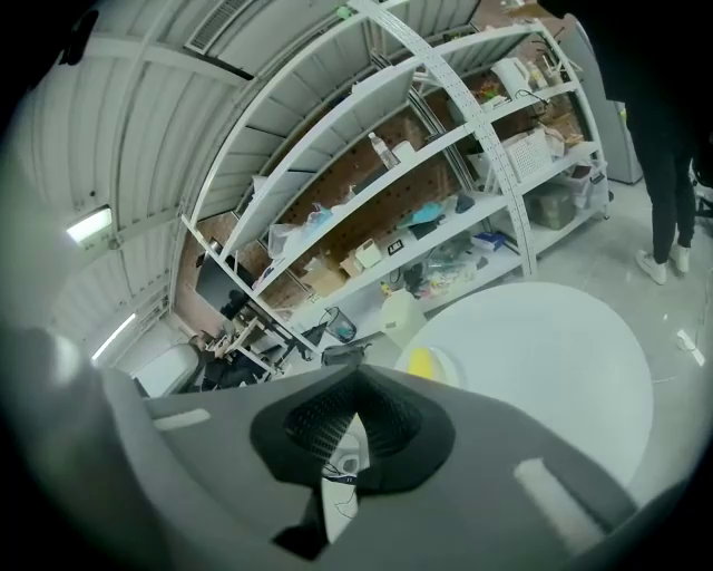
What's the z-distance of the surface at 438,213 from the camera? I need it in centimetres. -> 84.4 centimetres
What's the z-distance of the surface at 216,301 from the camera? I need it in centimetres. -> 183.0 centimetres
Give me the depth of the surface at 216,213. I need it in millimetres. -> 1262 millimetres
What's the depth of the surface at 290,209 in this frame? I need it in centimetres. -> 151.0 centimetres
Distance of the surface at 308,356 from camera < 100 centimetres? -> No
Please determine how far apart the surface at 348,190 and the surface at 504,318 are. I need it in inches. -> 56.9 inches
